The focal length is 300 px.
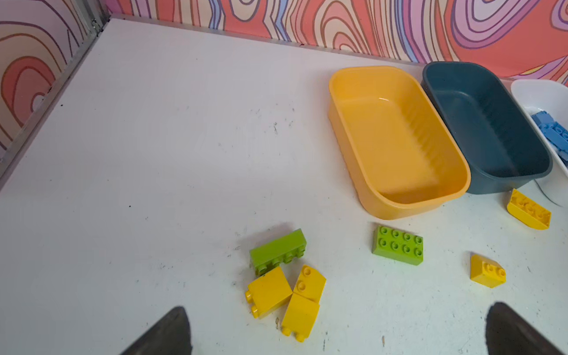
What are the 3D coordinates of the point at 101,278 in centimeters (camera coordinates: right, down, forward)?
(-19.1, 9.9, 36.4)

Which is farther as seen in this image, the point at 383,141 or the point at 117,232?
the point at 383,141

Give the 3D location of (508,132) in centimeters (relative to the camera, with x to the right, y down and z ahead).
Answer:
(40.9, -7.6, 47.2)

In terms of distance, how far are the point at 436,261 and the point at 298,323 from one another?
0.665 ft

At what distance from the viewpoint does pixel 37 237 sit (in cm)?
38.5

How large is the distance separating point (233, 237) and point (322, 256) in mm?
114

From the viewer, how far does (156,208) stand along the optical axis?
15.98 inches

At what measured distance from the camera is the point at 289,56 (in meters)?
0.573

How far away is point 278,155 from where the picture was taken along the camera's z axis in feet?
1.495

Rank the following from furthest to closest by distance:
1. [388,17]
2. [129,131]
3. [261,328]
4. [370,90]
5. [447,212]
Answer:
[388,17]
[370,90]
[129,131]
[447,212]
[261,328]

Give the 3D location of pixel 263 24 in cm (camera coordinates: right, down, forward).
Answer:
(-3.8, -29.4, 60.1)

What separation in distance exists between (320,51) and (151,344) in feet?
1.935

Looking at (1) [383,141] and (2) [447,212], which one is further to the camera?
(1) [383,141]

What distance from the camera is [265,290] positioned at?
331 mm

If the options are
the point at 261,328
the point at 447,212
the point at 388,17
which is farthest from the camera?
the point at 388,17

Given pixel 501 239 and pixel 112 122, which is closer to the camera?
pixel 501 239

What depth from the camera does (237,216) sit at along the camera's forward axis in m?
0.405

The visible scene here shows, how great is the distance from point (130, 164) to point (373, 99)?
39.2cm

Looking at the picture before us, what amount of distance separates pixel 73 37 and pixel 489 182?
74.1 cm

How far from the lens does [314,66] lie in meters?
0.563

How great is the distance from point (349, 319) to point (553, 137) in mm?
517

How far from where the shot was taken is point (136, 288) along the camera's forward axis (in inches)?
14.19

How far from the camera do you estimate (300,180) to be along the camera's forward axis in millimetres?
435
